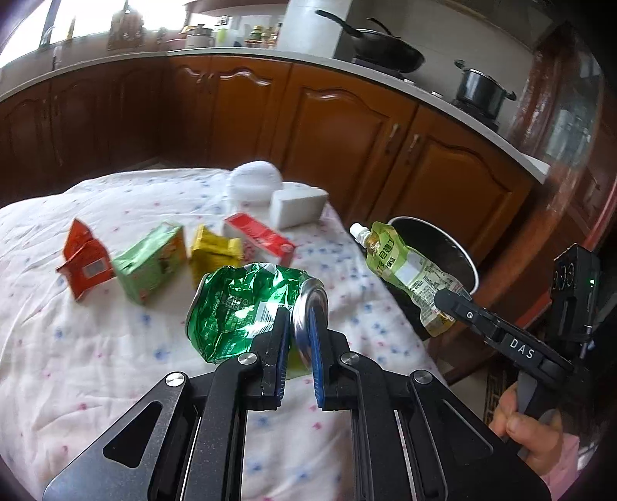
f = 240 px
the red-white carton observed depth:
246 mm.
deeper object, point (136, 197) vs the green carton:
Point (136, 197).
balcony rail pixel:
Balcony rail not found.
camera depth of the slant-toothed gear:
Not in this picture.
